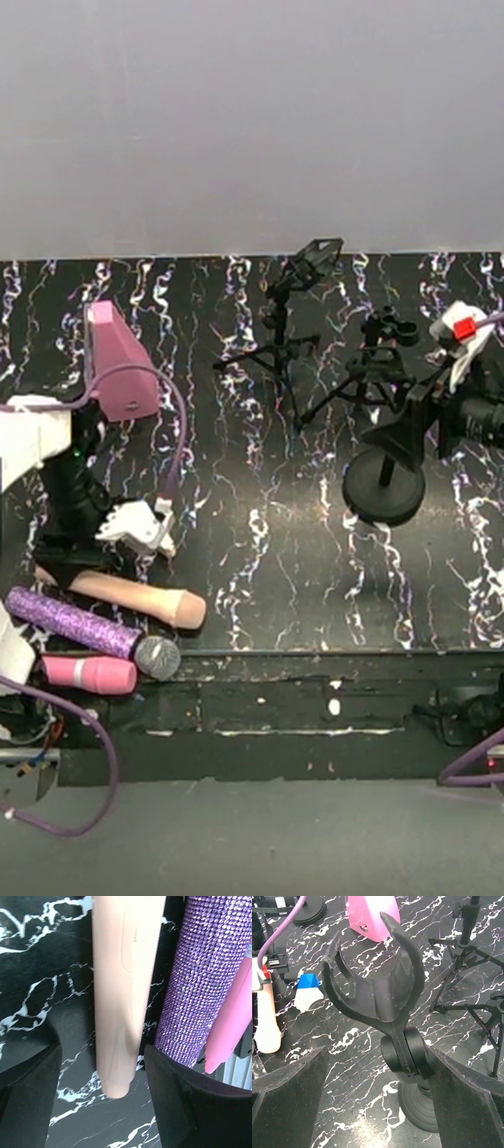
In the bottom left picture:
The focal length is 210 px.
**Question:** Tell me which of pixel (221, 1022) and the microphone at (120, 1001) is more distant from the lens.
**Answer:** pixel (221, 1022)

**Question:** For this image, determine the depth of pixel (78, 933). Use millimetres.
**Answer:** 115

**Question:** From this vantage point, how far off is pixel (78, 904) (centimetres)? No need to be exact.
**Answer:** 11

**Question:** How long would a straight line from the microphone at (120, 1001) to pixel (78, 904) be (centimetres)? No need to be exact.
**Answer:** 6

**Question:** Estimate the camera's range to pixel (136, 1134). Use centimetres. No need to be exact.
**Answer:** 28

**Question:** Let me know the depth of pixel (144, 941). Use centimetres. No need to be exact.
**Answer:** 10

